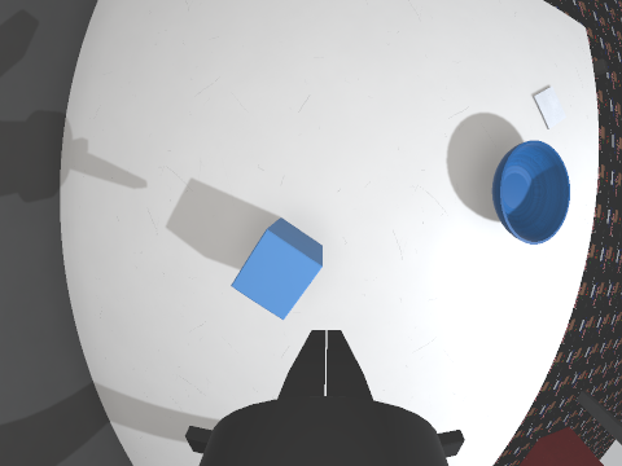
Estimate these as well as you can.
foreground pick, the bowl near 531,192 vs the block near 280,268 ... the block
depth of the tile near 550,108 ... 24.4 centimetres
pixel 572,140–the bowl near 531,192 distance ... 12.0 centimetres
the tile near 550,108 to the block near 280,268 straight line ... 38.2 centimetres
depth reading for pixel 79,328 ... 33.1 centimetres
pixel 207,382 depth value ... 33.0 centimetres
